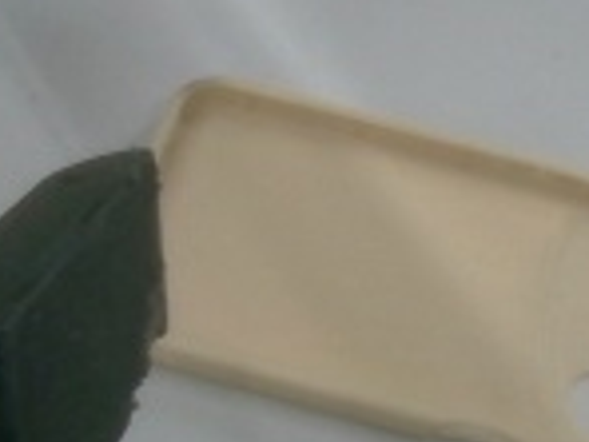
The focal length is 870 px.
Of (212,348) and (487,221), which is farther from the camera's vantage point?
(487,221)

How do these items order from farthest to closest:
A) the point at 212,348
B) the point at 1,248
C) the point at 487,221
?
the point at 487,221, the point at 212,348, the point at 1,248

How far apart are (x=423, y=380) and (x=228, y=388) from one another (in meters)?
0.046

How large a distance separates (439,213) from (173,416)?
87 millimetres

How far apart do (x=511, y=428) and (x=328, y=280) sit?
58 mm

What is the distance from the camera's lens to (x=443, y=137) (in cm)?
24.3

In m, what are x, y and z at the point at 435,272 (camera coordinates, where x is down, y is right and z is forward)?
(0.013, 0.038, 0.227)

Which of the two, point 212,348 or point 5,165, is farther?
point 5,165

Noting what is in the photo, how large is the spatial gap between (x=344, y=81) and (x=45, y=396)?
0.645 feet

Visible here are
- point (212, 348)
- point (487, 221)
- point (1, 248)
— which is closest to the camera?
point (1, 248)

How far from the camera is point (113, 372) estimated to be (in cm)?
8.6

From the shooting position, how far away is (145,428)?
0.672 feet

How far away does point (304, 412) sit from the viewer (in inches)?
8.18

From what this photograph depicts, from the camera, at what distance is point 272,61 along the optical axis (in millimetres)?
261

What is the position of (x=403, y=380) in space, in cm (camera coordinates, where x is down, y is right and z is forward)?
(3.8, 2.7, 21.2)

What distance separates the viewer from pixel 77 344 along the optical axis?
79mm

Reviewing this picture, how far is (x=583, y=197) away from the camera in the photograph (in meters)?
0.241

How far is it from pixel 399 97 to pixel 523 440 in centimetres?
10.6

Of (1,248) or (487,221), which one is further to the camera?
(487,221)

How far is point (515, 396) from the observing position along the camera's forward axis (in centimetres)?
21.1

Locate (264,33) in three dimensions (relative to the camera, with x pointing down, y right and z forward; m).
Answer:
(-0.058, -0.009, 0.266)

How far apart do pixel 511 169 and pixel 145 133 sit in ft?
0.338

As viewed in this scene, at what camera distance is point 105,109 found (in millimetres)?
248
